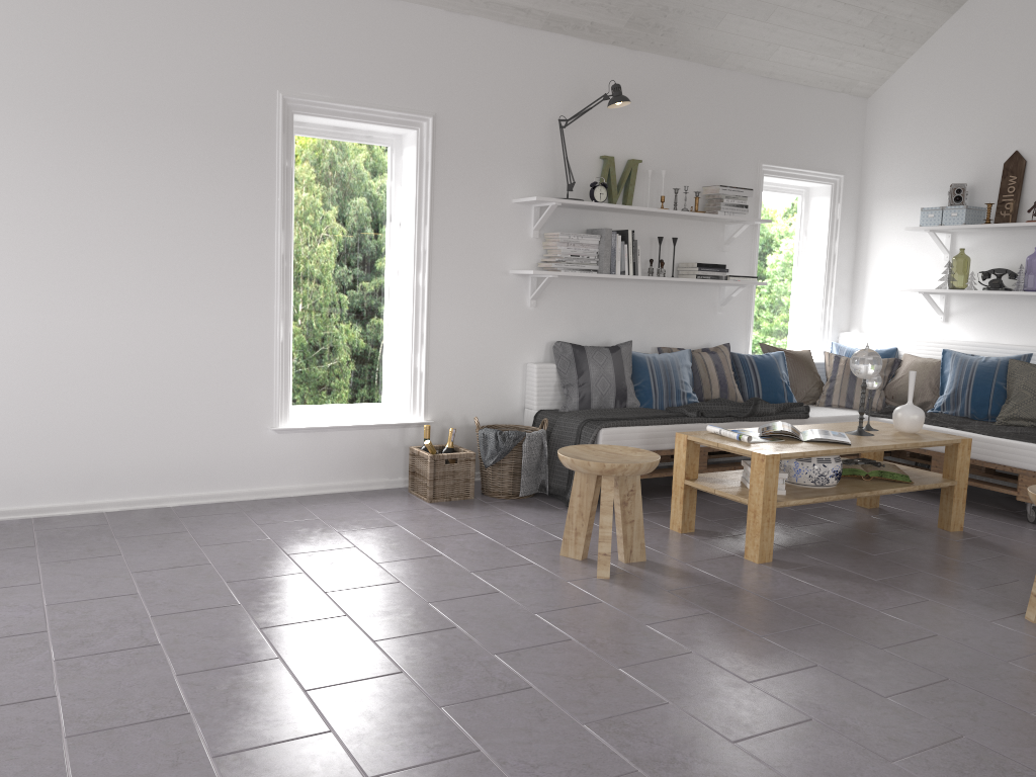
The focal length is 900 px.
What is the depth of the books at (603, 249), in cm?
543.1
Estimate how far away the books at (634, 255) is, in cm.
553.4
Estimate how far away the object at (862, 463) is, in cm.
458.5
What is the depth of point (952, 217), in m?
5.885
